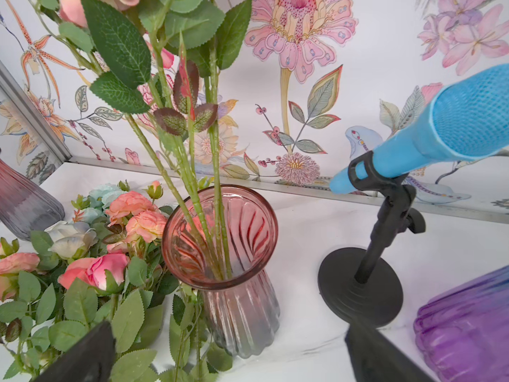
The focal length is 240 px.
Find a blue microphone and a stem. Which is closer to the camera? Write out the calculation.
Blue microphone: pixel (487, 111), depth ≈ 13.1 cm
Stem: pixel (285, 75), depth ≈ 37.8 cm
Compare the depths: 13.1 < 37.8
Answer: blue microphone
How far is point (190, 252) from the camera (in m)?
0.22
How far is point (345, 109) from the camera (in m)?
0.38
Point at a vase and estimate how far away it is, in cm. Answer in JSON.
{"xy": [240, 299], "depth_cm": 22.4}
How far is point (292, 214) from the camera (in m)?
0.46
